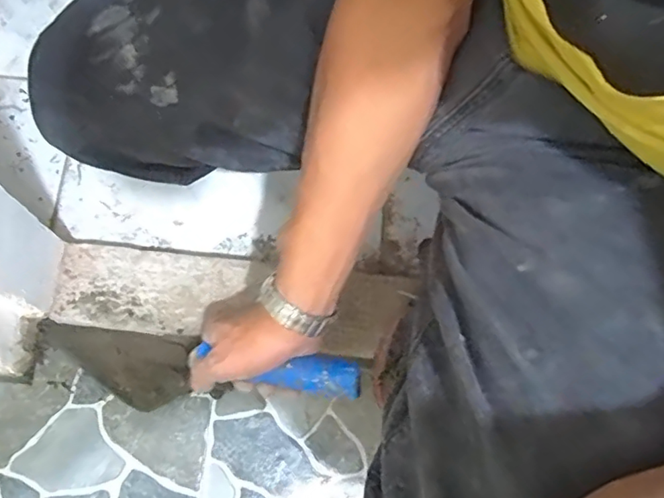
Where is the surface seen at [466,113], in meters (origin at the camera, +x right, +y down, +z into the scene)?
(0.086, -0.089, 0.380)

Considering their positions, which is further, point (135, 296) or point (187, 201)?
point (187, 201)

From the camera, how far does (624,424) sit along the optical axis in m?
0.23

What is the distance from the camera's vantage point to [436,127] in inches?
15.82

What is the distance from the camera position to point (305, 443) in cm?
54.5

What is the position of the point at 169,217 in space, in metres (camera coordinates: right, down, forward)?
(-0.197, -0.038, 0.629)

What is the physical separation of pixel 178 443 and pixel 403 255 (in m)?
0.33

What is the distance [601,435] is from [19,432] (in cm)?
53.1

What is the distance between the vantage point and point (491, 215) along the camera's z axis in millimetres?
335

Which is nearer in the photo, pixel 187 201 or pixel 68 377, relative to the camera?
pixel 68 377

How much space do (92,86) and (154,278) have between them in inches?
8.56

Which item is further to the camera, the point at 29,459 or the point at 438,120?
the point at 29,459

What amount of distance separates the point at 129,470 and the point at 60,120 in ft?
1.15

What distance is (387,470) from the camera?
0.27 m

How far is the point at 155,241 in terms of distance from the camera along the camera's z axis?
626 mm

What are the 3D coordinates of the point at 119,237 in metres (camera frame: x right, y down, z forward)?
(-0.259, -0.014, 0.624)

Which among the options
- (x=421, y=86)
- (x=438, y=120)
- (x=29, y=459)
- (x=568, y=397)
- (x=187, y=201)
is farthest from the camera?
(x=187, y=201)

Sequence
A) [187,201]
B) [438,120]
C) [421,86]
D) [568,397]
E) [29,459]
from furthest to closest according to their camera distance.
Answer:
[187,201], [29,459], [438,120], [421,86], [568,397]

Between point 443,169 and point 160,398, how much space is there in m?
0.34

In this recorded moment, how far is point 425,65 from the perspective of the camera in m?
0.35

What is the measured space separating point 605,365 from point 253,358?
26.2cm

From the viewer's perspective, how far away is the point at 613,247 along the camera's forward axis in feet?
0.95

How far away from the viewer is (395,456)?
27.1 centimetres
